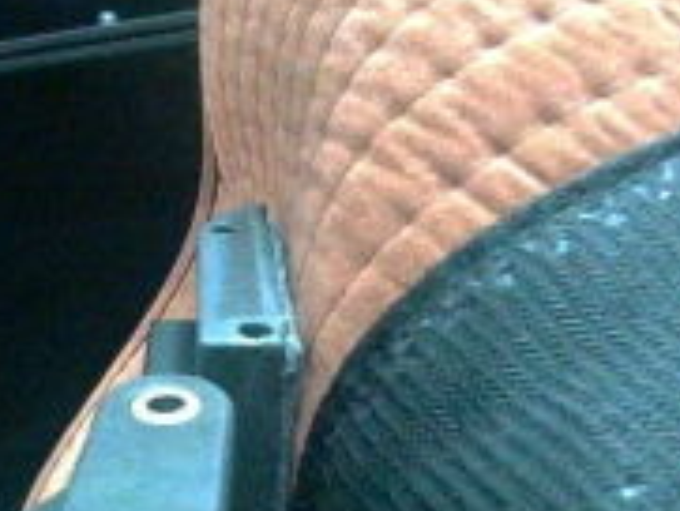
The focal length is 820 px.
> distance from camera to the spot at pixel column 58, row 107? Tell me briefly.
Somewhere near 127 cm.
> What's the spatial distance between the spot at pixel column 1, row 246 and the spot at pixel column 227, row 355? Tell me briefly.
136 cm or so.
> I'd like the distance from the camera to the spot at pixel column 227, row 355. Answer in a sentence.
That's 9 cm.
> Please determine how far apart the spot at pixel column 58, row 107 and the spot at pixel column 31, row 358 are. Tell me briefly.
Around 45 cm.
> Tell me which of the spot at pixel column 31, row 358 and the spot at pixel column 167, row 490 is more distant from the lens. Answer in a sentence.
The spot at pixel column 31, row 358, it's more distant.
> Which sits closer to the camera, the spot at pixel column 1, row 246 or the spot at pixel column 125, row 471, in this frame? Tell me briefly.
the spot at pixel column 125, row 471
